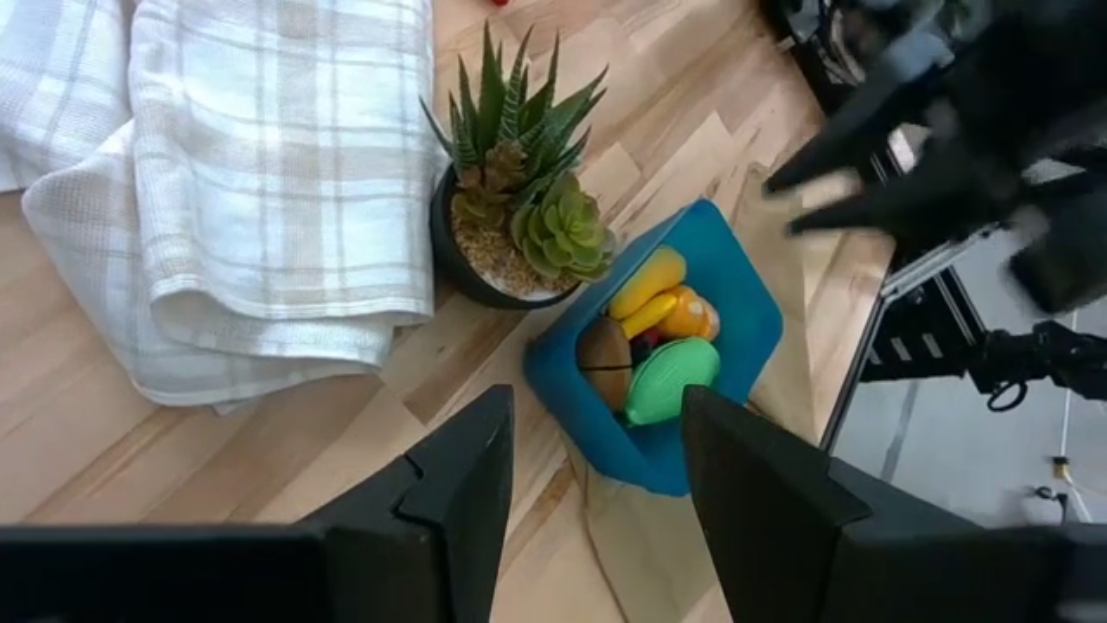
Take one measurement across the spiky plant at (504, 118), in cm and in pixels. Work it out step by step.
Actual span ~ 6.9 cm
Edge pixels: (460, 83), (568, 170)
Span in pixels = sqrt((568 - 460)**2 + (170 - 83)**2) = 139 px
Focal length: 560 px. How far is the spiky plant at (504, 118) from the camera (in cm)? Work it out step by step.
Distance = focal length * actual span / span in pixels = 560 * 6.9 / 139 = 27.8 cm
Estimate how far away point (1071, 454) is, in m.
3.75
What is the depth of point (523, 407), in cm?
36.7
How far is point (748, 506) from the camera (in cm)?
7.8
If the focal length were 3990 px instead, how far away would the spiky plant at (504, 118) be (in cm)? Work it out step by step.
Distance = focal length * actual span / span in pixels = 3990 * 6.9 / 139 = 198.1 cm
